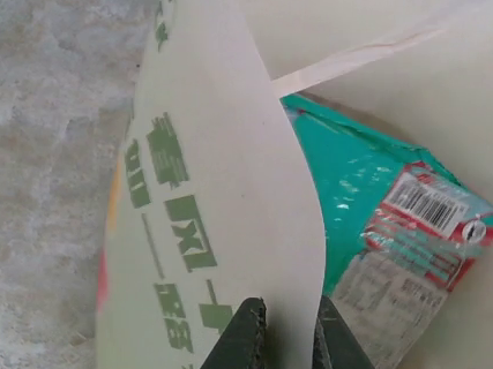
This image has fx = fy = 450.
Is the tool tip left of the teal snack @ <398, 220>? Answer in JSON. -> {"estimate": true}
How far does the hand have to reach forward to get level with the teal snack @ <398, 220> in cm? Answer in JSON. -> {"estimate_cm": 10.3}
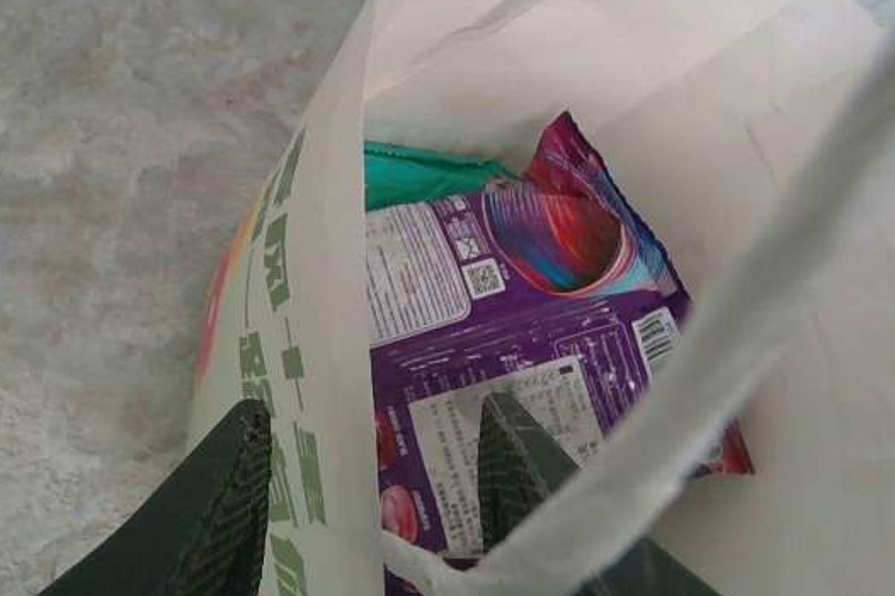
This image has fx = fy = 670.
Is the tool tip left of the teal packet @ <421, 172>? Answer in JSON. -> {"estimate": true}
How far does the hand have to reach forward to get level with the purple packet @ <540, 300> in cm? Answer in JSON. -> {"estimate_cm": 11.6}
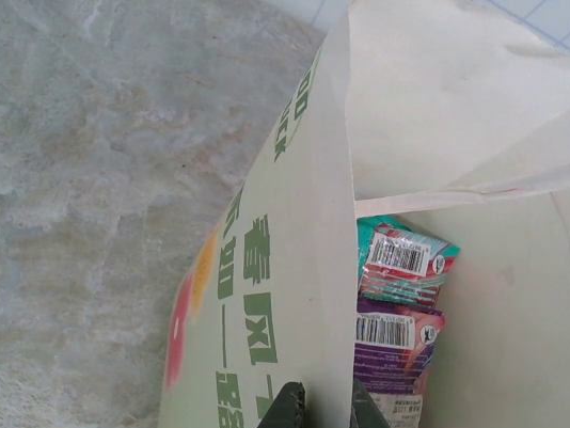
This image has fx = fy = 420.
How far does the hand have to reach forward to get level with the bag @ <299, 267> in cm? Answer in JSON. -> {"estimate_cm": 1.7}
